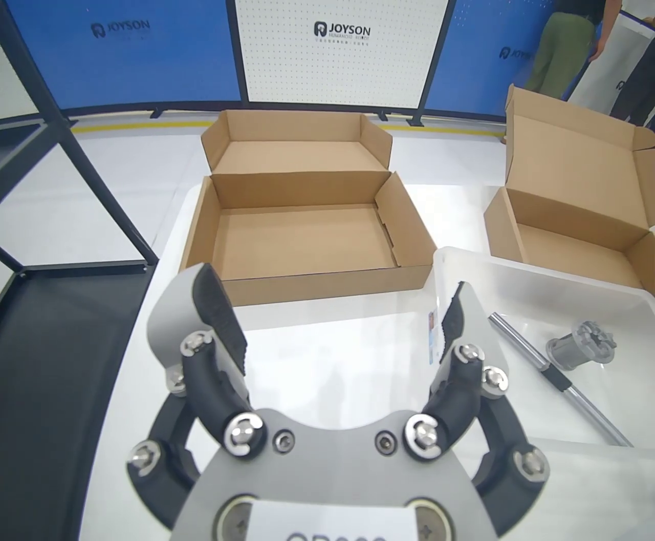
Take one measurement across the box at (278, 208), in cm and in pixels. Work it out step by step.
Physical size ≈ 34.0 cm
Opposite edges: (196, 208), (414, 208)
Size in the image = 414 - 196 = 218 px
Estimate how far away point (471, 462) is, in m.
0.239
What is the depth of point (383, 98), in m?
1.878
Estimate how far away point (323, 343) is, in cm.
32.3
